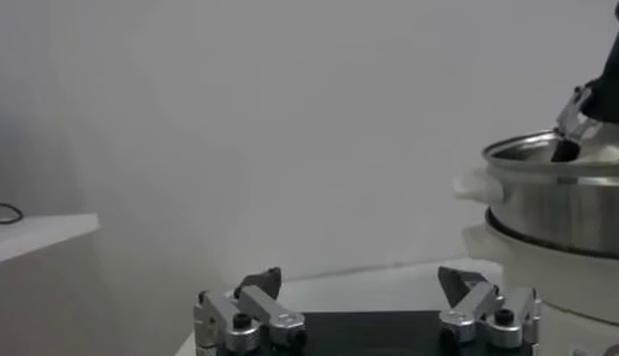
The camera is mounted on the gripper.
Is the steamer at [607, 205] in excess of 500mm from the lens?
No.
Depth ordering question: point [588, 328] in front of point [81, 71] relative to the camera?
Yes.
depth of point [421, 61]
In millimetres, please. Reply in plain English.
Seen from the camera, point [421, 61] lies at a depth of 657mm.
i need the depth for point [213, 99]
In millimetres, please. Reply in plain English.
Judging by eye, point [213, 99] is 718mm from the camera.
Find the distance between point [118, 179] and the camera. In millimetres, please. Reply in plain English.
Point [118, 179] lies at roughly 771mm from the camera.
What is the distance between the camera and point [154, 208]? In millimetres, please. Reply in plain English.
The z-distance from the camera to point [154, 208] is 773mm.
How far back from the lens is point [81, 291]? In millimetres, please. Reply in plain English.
From where the picture was taken, point [81, 291] is about 830mm away.
